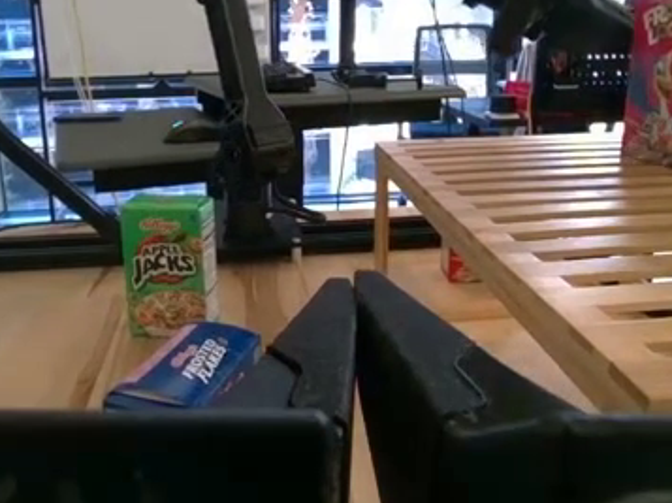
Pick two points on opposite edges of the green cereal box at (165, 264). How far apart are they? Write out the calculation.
Actual size ≈ 7.9 cm
Edges: (125, 267), (215, 262)
Size in pixels = √((215 − 125)² + (267 − 262)²) = 90 px
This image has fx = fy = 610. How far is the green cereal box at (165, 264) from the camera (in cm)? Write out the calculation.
Distance from the camera = focal length × actual size / size in pixels = 610 × 7.9 / 90 = 53.5 cm
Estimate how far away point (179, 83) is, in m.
3.198
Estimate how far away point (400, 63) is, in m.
3.553
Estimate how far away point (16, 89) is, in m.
3.453
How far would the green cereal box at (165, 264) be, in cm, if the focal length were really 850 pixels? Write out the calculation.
Distance from the camera = focal length × actual size / size in pixels = 850 × 7.9 / 90 = 74.6 cm
